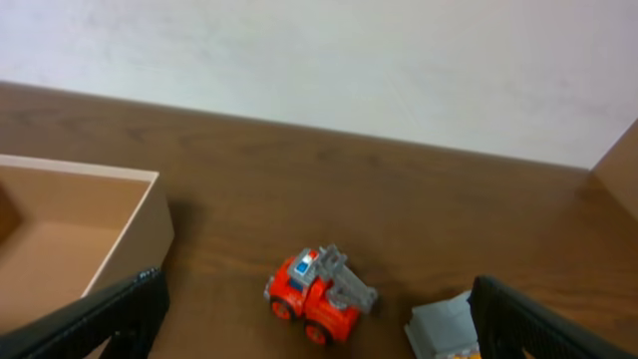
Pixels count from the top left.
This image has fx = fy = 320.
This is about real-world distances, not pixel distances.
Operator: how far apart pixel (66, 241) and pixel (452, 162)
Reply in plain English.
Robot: Somewhere around 0.603 m.
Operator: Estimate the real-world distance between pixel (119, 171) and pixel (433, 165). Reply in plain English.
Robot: approx 0.492 m
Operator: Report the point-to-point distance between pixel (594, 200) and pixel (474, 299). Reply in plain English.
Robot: It comes to 0.654 m.
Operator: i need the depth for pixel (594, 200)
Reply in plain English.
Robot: Roughly 0.569 m.
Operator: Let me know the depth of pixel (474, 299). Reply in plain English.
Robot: I'd say 0.094 m.
